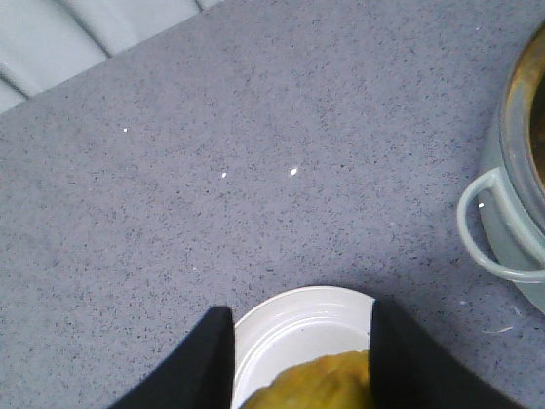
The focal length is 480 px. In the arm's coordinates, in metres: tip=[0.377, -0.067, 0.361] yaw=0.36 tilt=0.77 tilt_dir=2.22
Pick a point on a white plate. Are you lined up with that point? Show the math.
White plate: pixel (304, 324)
Spot straight below the gripper: (321, 344)
Offset right in the picture: about -0.066 m
Offset up in the picture: about 0.040 m
Picture right, in the arm's axes = (cos(yaw), sin(yaw)) = (cos(0.36), sin(0.36)) = (0.936, 0.352)
Picture up, in the arm's axes = (-sin(yaw), cos(yaw)) = (-0.352, 0.936)
Move = offset right * picture right + offset up * picture up = -0.066 * (0.936, 0.352) + 0.040 * (-0.352, 0.936) = (-0.076, 0.014) m
New position = tip + move = (0.377, -0.067) + (-0.076, 0.014) = (0.301, -0.053) m
Length of the move = sqrt((-0.076)^2 + 0.014^2) = 0.077 m
Lined up (within 0.02 m)? 0.077 >= 0.02, so no
